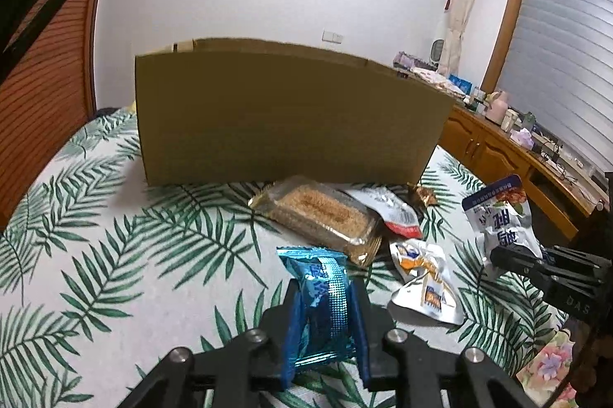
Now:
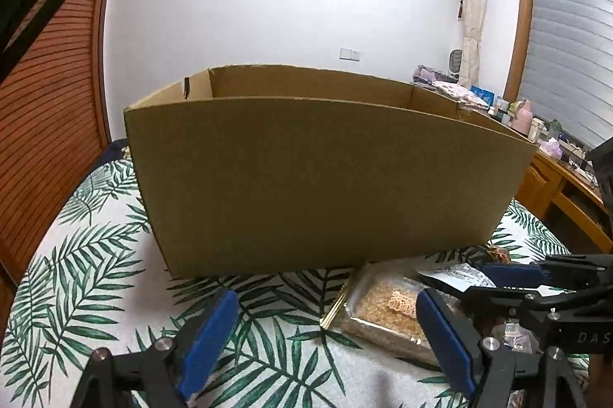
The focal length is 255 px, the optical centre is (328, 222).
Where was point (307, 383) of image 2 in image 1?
[233, 250]
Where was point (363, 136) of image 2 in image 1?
[286, 75]
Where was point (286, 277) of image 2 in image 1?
[232, 185]
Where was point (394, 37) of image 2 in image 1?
[377, 23]
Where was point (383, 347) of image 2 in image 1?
[296, 231]
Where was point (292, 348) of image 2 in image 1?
[227, 227]
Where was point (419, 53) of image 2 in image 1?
[402, 40]
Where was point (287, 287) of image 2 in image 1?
[231, 191]
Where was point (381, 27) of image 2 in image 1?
[366, 12]
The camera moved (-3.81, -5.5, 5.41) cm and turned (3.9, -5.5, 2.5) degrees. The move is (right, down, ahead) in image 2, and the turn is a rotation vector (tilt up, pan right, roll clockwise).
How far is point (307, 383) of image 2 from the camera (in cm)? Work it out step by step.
Same point in image 1: (233, 250)
Lens distortion: too large to triangulate
Depth: about 12.0 cm
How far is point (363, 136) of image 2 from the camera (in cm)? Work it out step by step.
Same point in image 1: (286, 75)
Lens distortion: too large to triangulate
Depth: about 12.5 cm
